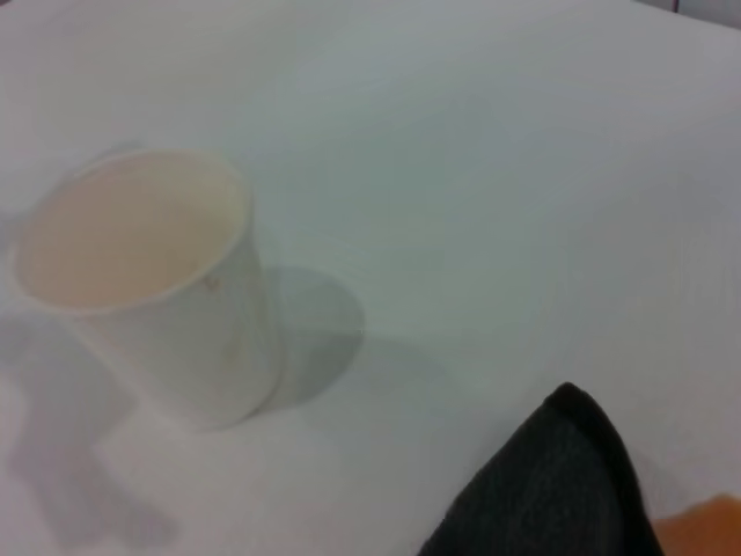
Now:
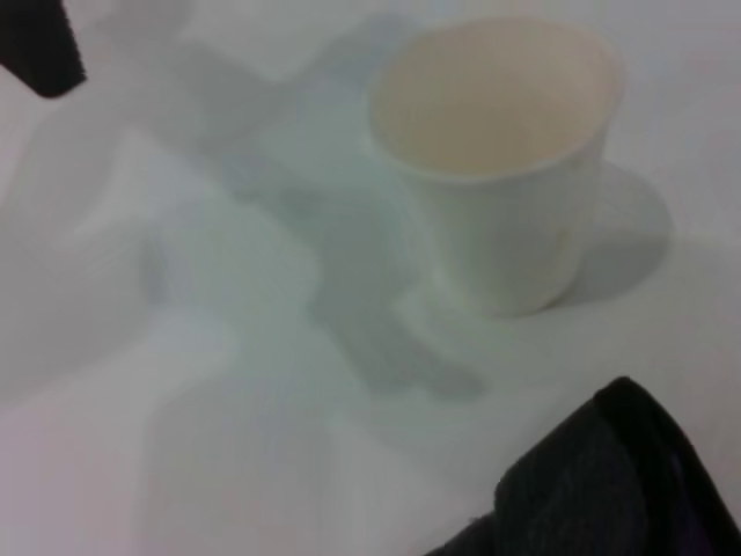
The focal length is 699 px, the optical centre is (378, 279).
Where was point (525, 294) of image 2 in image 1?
[222, 407]
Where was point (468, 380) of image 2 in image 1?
[170, 504]
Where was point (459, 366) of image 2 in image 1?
[162, 490]
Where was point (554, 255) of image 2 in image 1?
[236, 366]
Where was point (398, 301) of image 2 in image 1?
[106, 430]
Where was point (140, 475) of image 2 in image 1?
out of view
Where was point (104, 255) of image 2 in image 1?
out of view
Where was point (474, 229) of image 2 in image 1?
[134, 355]
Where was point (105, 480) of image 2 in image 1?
out of view
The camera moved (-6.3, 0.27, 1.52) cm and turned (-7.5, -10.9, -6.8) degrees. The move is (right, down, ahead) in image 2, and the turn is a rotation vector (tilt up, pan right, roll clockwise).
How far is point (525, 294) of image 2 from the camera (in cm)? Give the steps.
Match in image 1: (222, 407)
Lens distortion: small
With the camera's turn undone = (222, 407) rotated by (7.5, 10.9, 6.8) degrees = (350, 301)
Parallax in x = 350 - 525 = -175 px
Pixels from centre = 350 - 378 = -28 px
Depth = (focal length * move right - pixels from centre * move ahead) / parallax = (699 * (-6.3) - (-28) * 1.52) / (-175) = (-4403.7 - (-42.56)) / (-175) = -4361.14 / (-175) = 24.9 cm
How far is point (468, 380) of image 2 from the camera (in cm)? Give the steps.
Match in image 1: (170, 504)
Lens distortion: small
With the camera's turn undone = (170, 504) rotated by (7.5, 10.9, 6.8) degrees = (295, 383)
Parallax in x = 295 - 468 = -173 px
Pixels from centre = 295 - 378 = -83 px
Depth = (focal length * move right - pixels from centre * move ahead) / parallax = (699 * (-6.3) - (-83) * 1.52) / (-173) = (-4403.7 - (-126.16)) / (-173) = -4277.54 / (-173) = 24.7 cm
